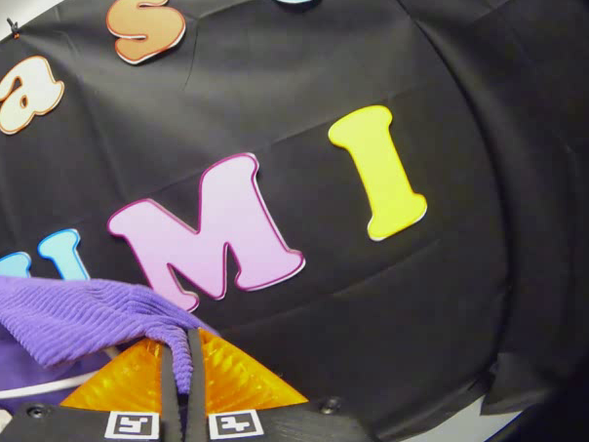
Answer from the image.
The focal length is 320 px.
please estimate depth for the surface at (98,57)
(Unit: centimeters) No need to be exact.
53 centimeters
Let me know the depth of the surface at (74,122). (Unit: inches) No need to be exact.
21 inches
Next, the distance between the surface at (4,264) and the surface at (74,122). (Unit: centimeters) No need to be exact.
45 centimeters
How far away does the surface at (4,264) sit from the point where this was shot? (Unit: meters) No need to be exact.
0.51 meters
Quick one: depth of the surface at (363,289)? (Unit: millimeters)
624 millimeters
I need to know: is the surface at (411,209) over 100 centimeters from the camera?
no
